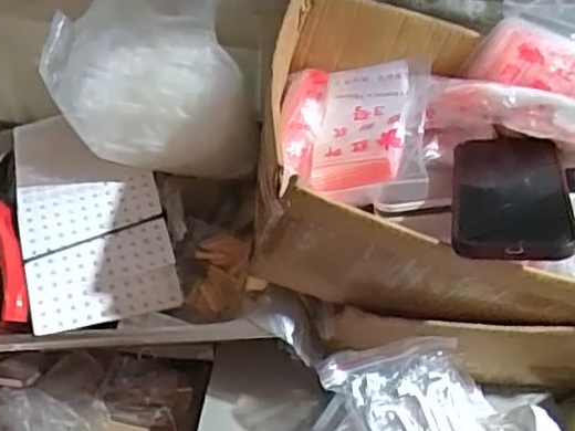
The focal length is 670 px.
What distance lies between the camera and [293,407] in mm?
607

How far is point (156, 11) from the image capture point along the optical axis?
0.599 metres

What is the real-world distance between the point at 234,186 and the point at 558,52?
0.328 meters

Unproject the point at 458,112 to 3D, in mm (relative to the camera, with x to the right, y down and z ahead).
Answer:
(145, -88, 565)

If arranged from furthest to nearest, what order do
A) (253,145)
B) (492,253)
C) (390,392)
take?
(253,145) > (390,392) > (492,253)

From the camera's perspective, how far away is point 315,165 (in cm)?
55.8

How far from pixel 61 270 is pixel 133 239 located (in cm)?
6.7

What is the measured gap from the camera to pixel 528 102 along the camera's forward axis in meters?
0.548

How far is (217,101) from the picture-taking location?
0.607 metres

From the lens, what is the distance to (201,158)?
64.7cm

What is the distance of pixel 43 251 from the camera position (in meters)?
0.604

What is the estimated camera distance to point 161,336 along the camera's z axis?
0.561 meters

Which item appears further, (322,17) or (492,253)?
(322,17)

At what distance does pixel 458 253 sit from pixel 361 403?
16.2 centimetres

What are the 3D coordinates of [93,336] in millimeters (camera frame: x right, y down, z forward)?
(-162, 101, 565)

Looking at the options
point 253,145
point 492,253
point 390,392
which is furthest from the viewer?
point 253,145

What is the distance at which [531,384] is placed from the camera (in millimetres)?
616

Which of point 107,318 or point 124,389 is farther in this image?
point 124,389

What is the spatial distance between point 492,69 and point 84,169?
1.315 feet

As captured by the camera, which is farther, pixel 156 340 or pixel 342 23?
pixel 342 23

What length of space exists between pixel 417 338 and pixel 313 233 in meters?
0.132

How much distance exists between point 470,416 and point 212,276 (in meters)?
0.255

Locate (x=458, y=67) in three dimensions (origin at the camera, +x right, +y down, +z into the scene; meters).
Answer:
(0.168, -0.145, 0.654)
